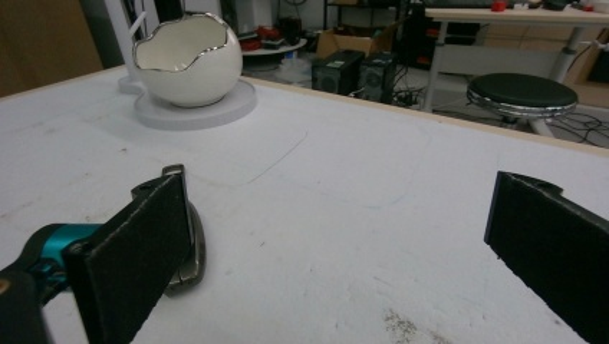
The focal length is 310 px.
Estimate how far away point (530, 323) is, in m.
0.18
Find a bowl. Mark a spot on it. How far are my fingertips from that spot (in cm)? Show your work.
Where the fingertips would meet: pixel (328, 189), depth: about 11.2 cm
Bowl: pixel (193, 79), depth: about 36.8 cm
Ahead = object depth - fingertip depth = 36.8 - 11.2 = 25.6 cm
Right of the fingertips: about -14.0 cm
Down from the fingertips: about -11.6 cm
Straight-line distance = sqrt(ahead^2 + right^2 + down^2) = sqrt(25.6^2 + (-14.0)^2 + (-11.6)^2) = 31.4 cm
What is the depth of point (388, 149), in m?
0.34
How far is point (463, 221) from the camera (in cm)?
24.6
